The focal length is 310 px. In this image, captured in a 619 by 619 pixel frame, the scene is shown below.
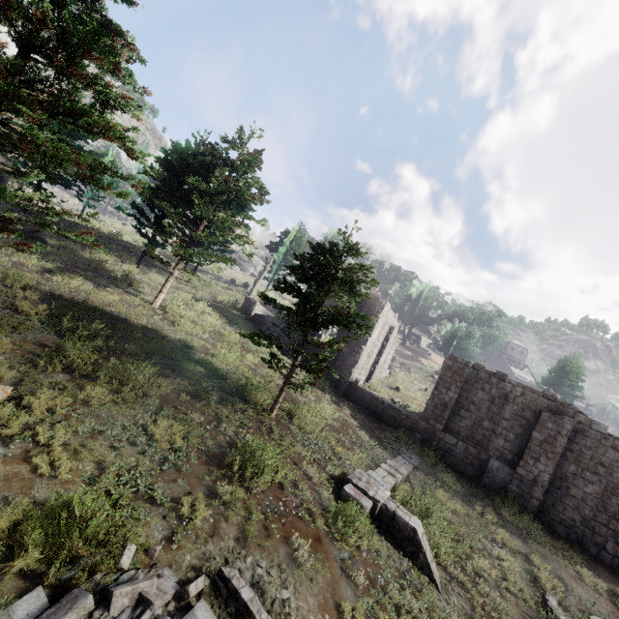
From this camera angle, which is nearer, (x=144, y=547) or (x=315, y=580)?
(x=144, y=547)

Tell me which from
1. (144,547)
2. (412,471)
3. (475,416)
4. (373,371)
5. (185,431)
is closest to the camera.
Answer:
(144,547)

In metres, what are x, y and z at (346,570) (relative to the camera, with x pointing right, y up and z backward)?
(0.84, -5.89, -7.00)

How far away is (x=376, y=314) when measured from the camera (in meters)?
20.5

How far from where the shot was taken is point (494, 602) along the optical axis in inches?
353

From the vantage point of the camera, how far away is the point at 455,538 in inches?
432

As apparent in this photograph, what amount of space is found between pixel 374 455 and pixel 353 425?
2.20 meters

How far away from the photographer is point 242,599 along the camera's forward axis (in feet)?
16.9

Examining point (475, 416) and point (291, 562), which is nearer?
point (291, 562)

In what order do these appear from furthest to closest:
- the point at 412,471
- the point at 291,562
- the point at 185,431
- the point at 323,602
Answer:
the point at 412,471, the point at 185,431, the point at 291,562, the point at 323,602

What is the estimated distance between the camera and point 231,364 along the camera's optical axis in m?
14.5

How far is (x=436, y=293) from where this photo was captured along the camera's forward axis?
187 ft

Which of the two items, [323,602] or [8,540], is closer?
[8,540]

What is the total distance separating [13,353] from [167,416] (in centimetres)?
426

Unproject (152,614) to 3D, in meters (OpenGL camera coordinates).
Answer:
(-2.20, -4.28, -4.34)

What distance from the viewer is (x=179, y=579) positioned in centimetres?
525

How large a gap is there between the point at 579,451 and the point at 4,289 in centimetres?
2570

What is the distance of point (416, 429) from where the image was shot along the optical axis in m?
18.3

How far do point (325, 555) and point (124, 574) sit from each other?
413 centimetres

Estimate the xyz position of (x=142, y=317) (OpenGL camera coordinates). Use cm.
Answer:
(-793, -39, -1470)

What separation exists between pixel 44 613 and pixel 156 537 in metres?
1.85

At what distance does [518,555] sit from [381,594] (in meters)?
8.35

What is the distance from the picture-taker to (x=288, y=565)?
249 inches
